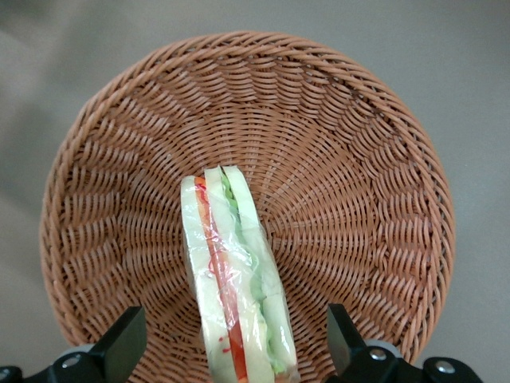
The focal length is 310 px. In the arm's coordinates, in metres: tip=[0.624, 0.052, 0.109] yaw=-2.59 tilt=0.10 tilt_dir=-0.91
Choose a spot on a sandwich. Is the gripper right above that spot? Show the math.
Sandwich: at (235, 279)
Where the gripper would land: (235, 288)
Gap right in the image ≈ 0.000 m
Gap up in the image ≈ 0.004 m
Image right, in the arm's axes = (cos(yaw), sin(yaw)) = (cos(-2.59), sin(-2.59)) = (-0.852, -0.524)
Image up, in the arm's axes = (-sin(yaw), cos(yaw)) = (0.524, -0.852)
Move = gap right × image right + gap up × image up = 0.000 × (-0.852, -0.524) + 0.004 × (0.524, -0.852) = (0.002, -0.003) m
New position = tip + move = (0.624, 0.052) + (0.002, -0.003) = (0.626, 0.049) m
Length of the move = √(0.002² + (-0.003)²) = 0.004 m
Lined up (within 0.02 m)? 0.004 < 0.02, so yes
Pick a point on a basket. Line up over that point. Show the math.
Basket: at (351, 159)
Where the gripper would land: (235, 288)
Gap right in the image ≈ 0.091 m
Gap up in the image ≈ 0.075 m
Image right, in the arm's axes = (cos(yaw), sin(yaw)) = (cos(-2.59), sin(-2.59)) = (-0.852, -0.524)
Image up, in the arm's axes = (-sin(yaw), cos(yaw)) = (0.524, -0.852)
Move = gap right × image right + gap up × image up = 0.091 × (-0.852, -0.524) + 0.075 × (0.524, -0.852) = (-0.038, -0.112) m
New position = tip + move = (0.624, 0.052) + (-0.038, -0.112) = (0.586, -0.060) m
Length of the move = √((-0.038)² + (-0.112)²) = 0.118 m
Lined up to begin with (within 0.02 m)? 0.118 ≥ 0.02, so no
